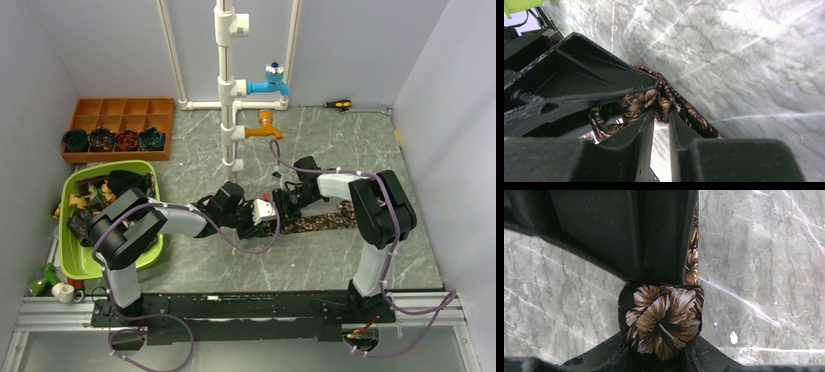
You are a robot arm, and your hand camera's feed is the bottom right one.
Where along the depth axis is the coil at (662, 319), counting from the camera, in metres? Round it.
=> 0.10 metres
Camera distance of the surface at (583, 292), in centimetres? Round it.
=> 16 centimetres
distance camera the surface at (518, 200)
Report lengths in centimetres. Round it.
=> 8 centimetres
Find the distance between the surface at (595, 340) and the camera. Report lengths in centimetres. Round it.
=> 16 centimetres
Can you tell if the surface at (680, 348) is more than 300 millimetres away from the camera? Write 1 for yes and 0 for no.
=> 0
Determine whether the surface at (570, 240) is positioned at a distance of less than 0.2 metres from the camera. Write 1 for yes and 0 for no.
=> 1
